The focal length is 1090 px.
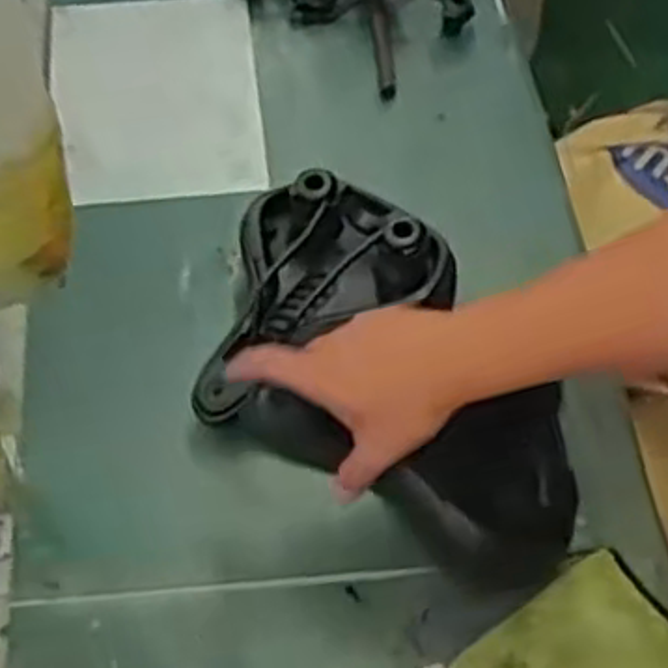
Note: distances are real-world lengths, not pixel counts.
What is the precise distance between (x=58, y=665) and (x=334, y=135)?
1.907ft

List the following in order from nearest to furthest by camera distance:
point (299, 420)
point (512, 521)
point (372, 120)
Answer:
point (299, 420) → point (512, 521) → point (372, 120)

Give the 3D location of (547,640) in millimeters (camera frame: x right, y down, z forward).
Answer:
(148, 212, 746)

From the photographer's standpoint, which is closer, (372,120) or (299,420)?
(299,420)

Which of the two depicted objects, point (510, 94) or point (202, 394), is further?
point (510, 94)

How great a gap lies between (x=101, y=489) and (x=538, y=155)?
568mm

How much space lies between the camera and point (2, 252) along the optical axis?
0.612 metres

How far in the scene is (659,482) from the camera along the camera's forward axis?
4.584 feet

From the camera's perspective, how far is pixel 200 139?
1.071m

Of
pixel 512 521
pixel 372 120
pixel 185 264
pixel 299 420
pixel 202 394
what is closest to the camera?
pixel 299 420

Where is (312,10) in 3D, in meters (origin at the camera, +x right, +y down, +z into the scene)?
(-0.023, -0.339, 1.188)

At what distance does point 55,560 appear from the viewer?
80.0 centimetres

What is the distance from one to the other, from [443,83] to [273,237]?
0.304 meters

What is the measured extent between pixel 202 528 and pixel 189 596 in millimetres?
69

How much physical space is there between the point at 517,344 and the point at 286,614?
1.022 feet

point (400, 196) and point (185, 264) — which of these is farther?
point (400, 196)

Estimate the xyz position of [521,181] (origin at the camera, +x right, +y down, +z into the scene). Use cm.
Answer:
(18.8, -15.1, 112.5)

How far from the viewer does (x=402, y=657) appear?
761 mm

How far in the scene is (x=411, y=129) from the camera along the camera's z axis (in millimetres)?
1107

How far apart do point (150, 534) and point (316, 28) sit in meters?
0.593

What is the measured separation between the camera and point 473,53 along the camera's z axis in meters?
1.144

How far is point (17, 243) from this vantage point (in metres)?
0.615

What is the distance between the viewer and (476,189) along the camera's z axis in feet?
3.678
